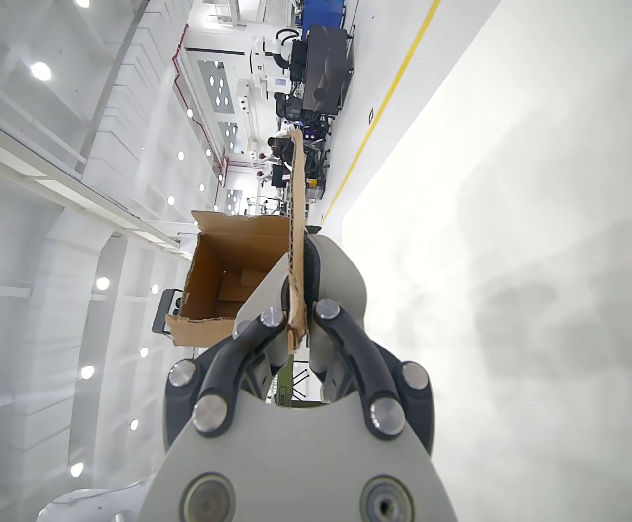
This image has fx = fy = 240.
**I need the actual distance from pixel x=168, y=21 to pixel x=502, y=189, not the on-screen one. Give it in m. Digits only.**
7.445

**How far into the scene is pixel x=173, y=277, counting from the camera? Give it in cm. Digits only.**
626.0

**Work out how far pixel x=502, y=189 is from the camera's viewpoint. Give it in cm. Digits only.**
21.7

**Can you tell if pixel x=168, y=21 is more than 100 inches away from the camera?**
yes

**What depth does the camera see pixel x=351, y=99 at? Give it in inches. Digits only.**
110.1

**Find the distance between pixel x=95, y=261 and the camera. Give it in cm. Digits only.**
423.4

